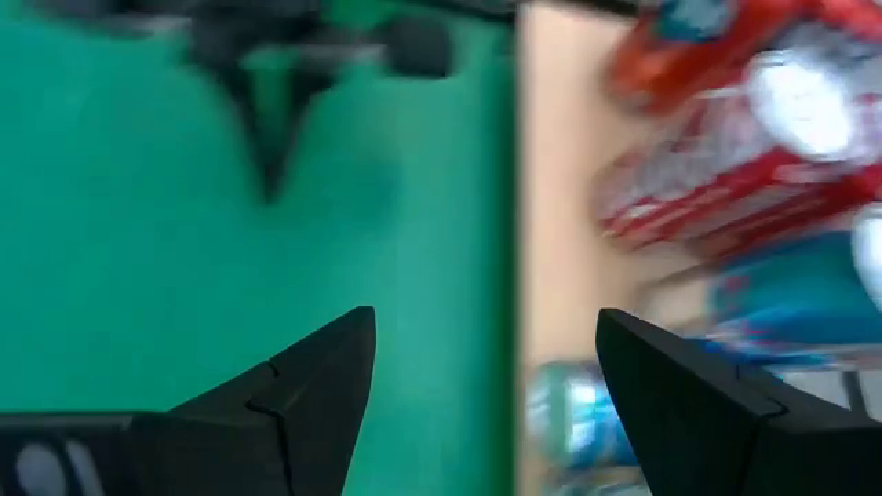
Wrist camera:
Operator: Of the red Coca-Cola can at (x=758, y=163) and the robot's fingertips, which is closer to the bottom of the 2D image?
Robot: the robot's fingertips
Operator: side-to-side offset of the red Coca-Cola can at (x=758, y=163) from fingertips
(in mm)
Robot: right: 128 mm
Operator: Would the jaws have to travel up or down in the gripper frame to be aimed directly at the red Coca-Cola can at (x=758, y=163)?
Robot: up
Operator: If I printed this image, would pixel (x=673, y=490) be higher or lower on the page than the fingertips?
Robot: lower
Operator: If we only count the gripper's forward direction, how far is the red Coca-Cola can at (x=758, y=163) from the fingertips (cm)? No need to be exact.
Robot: approx. 10 cm
